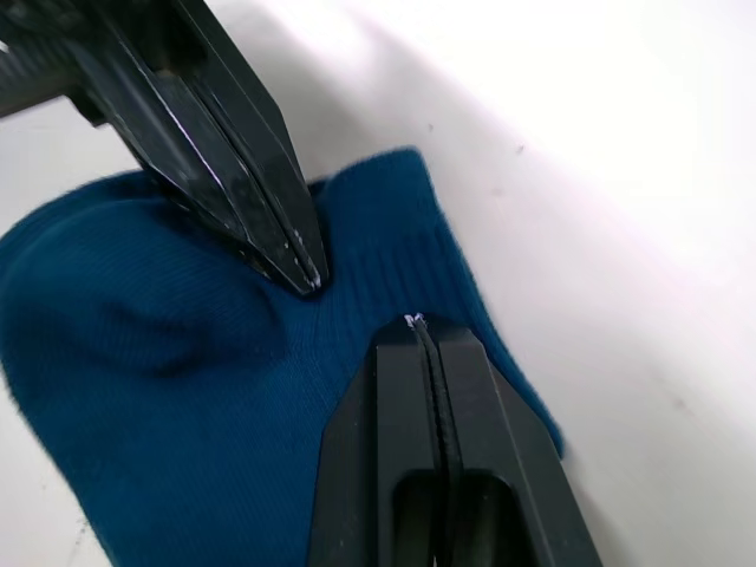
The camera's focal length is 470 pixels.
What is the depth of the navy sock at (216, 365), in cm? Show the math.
True size ≈ 9.2 cm
Edges: (43, 443), (460, 256)
Apparent size = √((460 − 43)² + (443 − 256)²) = 457 px
Depth = focal length × true size ÷ apparent size = 470 × 9.2 ÷ 457 = 9.5 cm
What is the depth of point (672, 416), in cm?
10.6
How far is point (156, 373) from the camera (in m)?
0.094
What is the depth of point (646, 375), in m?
0.111
